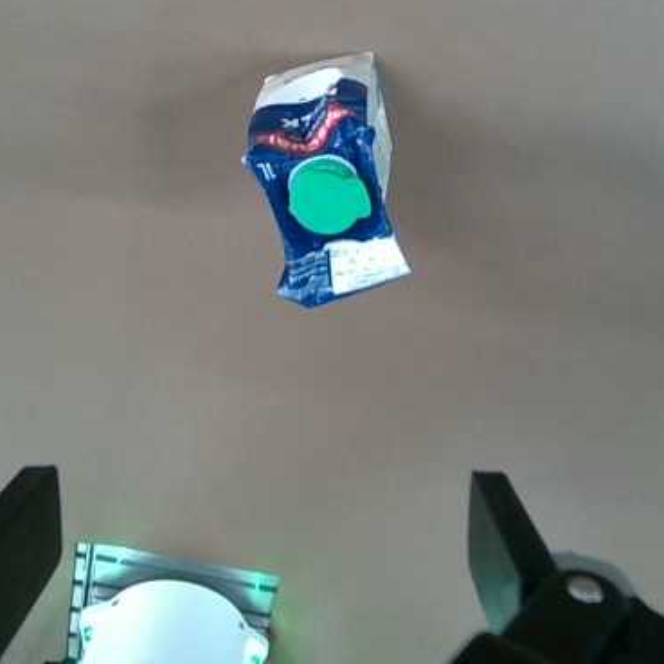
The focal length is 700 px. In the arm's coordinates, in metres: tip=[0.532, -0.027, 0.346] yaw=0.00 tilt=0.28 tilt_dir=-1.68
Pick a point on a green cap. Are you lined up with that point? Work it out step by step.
Green cap: pixel (326, 191)
Spot straight below the gripper: (300, 236)
Error right in the image ≈ 0.011 m
Error up in the image ≈ 0.023 m
Image right, in the arm's axes = (cos(yaw), sin(yaw)) = (cos(0.00), sin(0.00)) = (1.000, 0.000)
Image up, in the arm's axes = (-sin(yaw), cos(yaw)) = (0.000, 1.000)
Move = error right * image right + error up * image up = 0.011 * (1.000, 0.000) + 0.023 * (0.000, 1.000) = (0.011, 0.023) m
Target = tip + move = (0.532, -0.027) + (0.011, 0.023) = (0.543, -0.004) m
Length of the move = sqrt(0.011^2 + 0.023^2) = 0.025 m
Lined up (within 0.02 m)? 0.025 >= 0.02, so no
